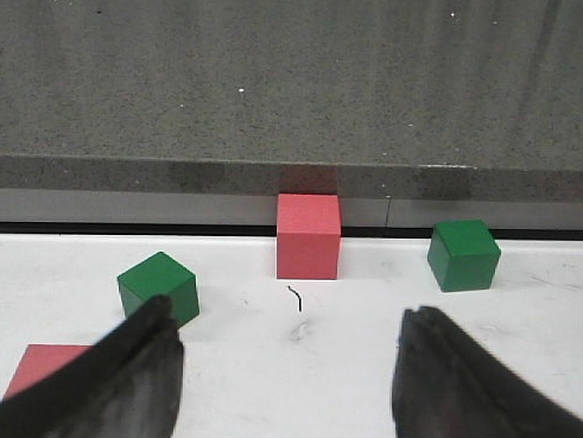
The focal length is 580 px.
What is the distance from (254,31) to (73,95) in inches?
11.22

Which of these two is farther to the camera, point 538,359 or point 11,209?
point 11,209

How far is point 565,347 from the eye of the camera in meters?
0.513

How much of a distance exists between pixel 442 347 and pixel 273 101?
23.03 inches

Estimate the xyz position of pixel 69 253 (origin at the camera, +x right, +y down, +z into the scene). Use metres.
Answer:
(-0.224, 0.035, 0.595)

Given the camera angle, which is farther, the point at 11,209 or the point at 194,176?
the point at 11,209

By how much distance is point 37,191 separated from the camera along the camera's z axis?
1.951 ft

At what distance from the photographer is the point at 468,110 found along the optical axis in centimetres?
65.2

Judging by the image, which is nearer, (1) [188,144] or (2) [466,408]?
(2) [466,408]

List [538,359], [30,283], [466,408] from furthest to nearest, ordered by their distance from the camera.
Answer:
[30,283] > [538,359] > [466,408]

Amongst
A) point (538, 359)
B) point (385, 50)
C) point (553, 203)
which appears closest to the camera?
point (538, 359)

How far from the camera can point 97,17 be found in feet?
2.784

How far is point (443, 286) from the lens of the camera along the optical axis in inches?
21.96

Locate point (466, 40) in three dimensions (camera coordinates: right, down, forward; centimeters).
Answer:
(24.6, -25.1, 81.5)

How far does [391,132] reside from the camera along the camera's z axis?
0.611 meters

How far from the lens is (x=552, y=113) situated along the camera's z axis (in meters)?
0.652

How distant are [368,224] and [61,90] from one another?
0.379 m

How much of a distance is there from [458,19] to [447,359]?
884 millimetres

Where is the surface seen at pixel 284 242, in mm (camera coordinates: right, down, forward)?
(-7, 22, 540)

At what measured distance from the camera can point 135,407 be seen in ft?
0.305

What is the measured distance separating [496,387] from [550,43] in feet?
2.784

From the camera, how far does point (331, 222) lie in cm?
54.6

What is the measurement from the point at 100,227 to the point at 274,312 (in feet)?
0.729
